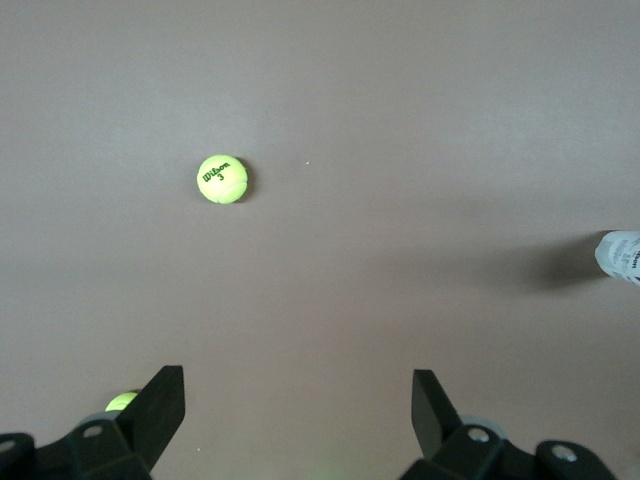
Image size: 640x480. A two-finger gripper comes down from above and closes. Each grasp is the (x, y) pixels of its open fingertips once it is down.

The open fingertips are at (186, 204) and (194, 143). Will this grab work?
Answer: No

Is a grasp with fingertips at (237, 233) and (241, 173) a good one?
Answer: No

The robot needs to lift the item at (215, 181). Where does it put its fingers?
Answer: [[220, 148], [229, 209]]

